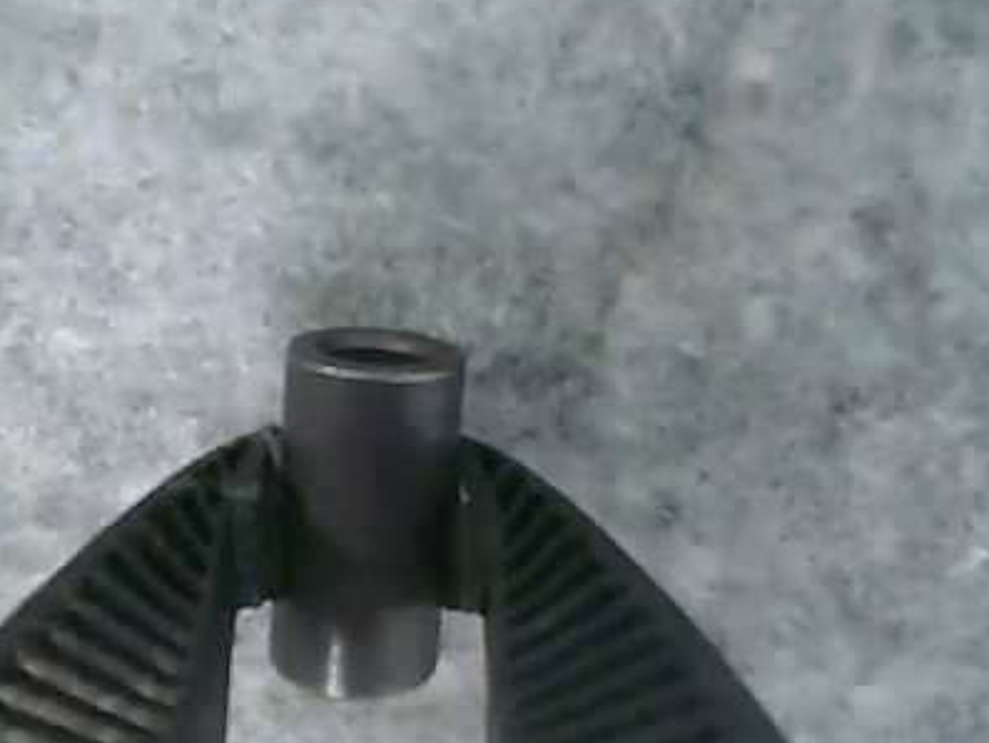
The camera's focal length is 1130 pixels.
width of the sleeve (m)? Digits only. 0.017
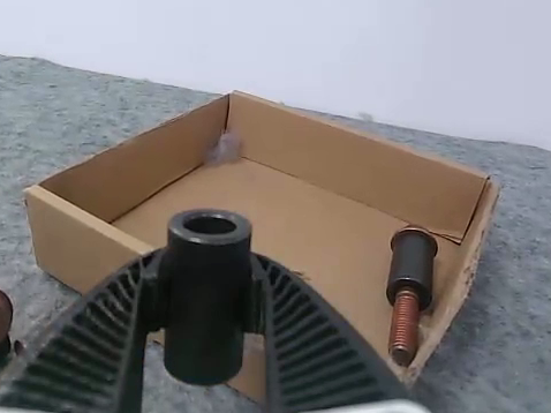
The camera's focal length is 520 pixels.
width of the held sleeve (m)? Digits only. 0.018
